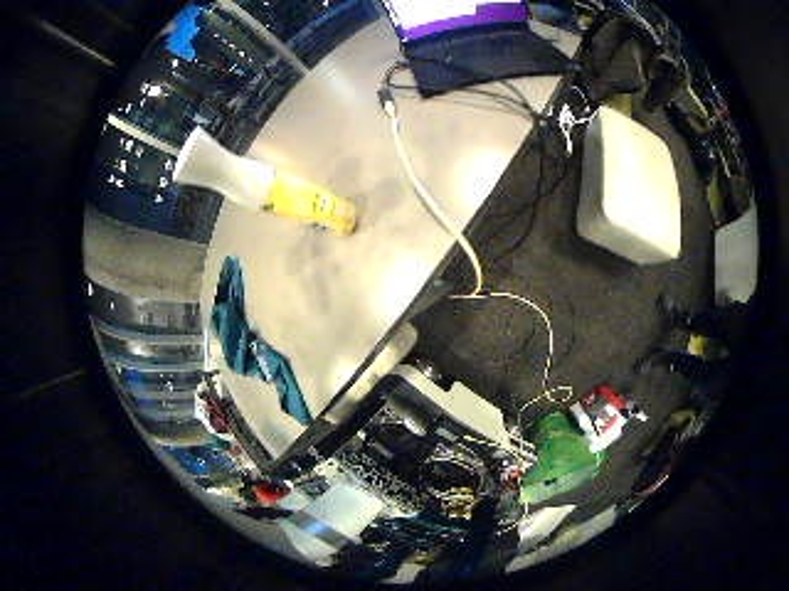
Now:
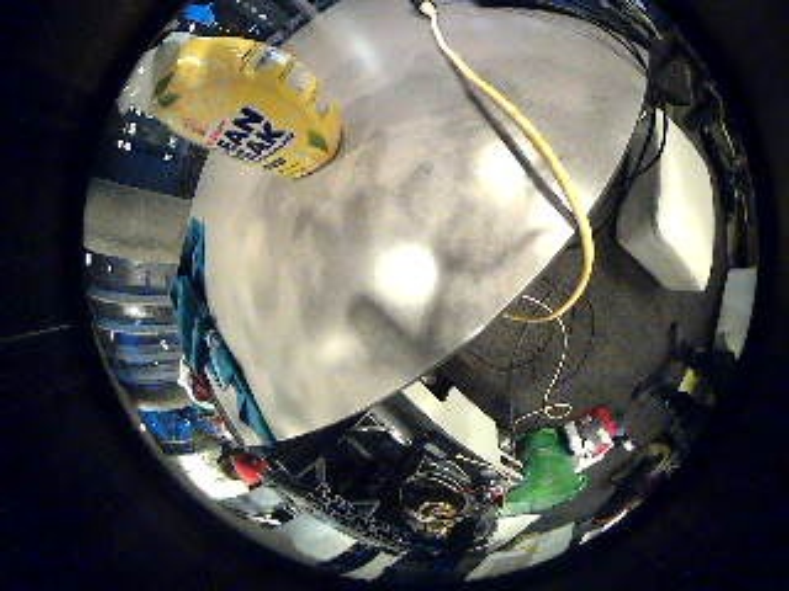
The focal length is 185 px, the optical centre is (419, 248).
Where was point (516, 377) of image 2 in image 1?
[511, 367]
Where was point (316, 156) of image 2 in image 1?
[347, 221]
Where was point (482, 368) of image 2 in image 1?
[479, 363]
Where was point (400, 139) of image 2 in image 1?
[384, 211]
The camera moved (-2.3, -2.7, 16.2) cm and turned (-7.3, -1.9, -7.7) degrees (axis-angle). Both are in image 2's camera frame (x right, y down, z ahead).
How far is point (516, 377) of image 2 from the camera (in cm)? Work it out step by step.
Same point in image 1: (511, 367)
Lens distortion: too large to triangulate
Depth by eye ≈ 65.3 cm
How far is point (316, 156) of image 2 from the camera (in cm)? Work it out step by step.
Same point in image 1: (347, 221)
Lens distortion: too large to triangulate
Depth by eye ≈ 11.4 cm
